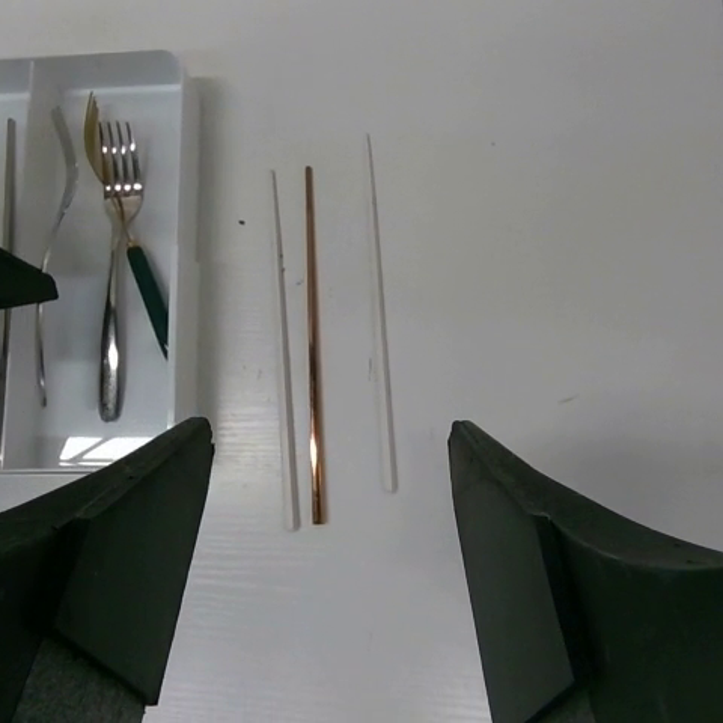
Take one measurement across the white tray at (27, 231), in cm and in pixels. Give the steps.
True span ≈ 26.7 cm
Edges: (27, 59), (27, 469)
Span in pixels = 469 - 59 = 410 px
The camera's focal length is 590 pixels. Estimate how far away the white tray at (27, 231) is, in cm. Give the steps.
Depth = focal length * true span / span in pixels = 590 * 26.7 / 410 = 38.4 cm
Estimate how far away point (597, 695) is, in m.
0.07
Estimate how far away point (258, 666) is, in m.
0.35
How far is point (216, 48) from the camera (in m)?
0.41
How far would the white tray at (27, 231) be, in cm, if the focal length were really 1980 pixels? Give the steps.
Depth = focal length * true span / span in pixels = 1980 * 26.7 / 410 = 128.9 cm
